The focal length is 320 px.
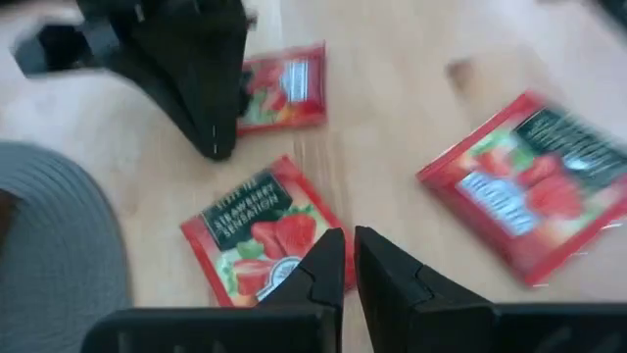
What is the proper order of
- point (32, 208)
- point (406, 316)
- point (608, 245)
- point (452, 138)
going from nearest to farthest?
point (406, 316) < point (608, 245) < point (452, 138) < point (32, 208)

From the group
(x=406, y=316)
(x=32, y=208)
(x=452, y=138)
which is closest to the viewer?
(x=406, y=316)

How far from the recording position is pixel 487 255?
126 millimetres

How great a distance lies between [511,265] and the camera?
0.12m

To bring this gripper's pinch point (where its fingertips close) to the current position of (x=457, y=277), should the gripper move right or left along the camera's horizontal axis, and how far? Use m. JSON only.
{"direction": "right", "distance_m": 0.045}

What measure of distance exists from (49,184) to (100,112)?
6.0 centimetres

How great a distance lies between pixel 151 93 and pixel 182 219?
0.07m

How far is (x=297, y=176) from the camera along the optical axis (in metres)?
0.16

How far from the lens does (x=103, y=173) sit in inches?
7.72

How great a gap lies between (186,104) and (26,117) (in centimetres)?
18.1

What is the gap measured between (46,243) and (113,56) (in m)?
0.11

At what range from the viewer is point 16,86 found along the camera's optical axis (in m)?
0.27

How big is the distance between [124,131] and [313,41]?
0.462 feet

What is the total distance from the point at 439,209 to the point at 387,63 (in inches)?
3.87

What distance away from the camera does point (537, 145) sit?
140mm

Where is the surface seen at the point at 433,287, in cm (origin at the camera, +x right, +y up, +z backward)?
(2.4, -2.2, -6.4)

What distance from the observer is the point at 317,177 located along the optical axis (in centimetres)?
16.1

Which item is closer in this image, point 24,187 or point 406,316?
point 406,316

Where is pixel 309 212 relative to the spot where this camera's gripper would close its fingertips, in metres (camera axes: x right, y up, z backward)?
(-0.013, 0.003, -0.041)

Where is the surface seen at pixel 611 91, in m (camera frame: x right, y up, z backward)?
(0.141, 0.042, -0.150)

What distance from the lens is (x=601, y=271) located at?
0.378ft

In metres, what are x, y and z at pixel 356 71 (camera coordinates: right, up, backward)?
(0.024, 0.066, -0.193)

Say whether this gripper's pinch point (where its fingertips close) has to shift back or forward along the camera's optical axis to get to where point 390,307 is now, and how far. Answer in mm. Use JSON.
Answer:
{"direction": "back", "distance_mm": 40}

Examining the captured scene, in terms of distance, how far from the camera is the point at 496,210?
0.13 m

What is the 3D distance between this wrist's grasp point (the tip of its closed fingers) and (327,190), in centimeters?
4.9

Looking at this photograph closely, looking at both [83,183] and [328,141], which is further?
[83,183]

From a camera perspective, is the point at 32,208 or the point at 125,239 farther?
the point at 32,208
